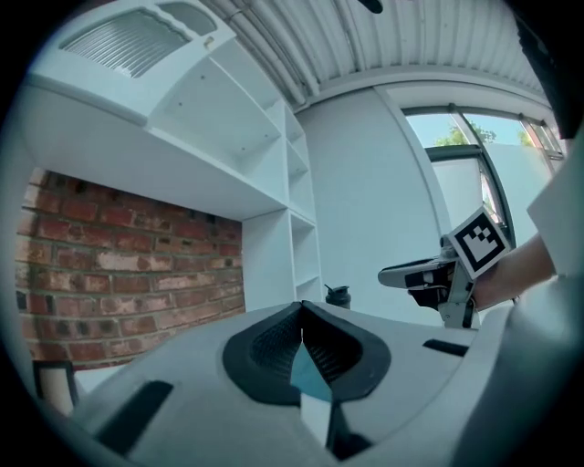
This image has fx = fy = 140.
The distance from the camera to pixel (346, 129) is 103 cm.
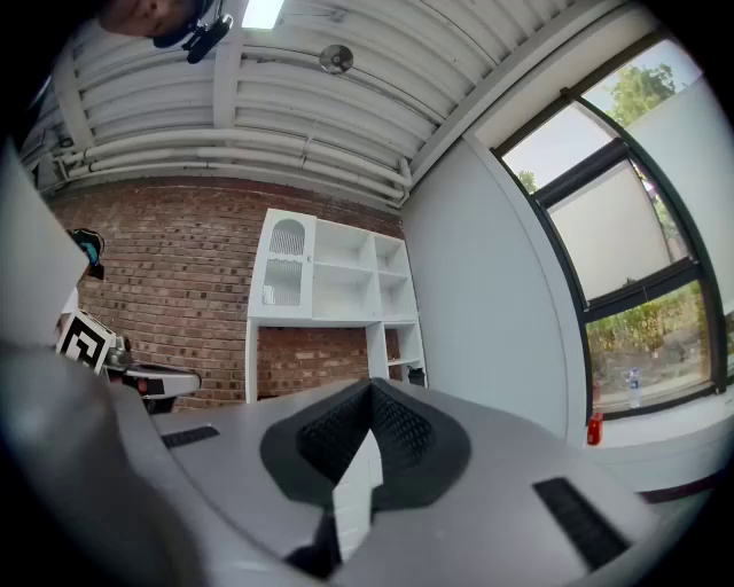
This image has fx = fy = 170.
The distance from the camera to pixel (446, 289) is 129 cm.
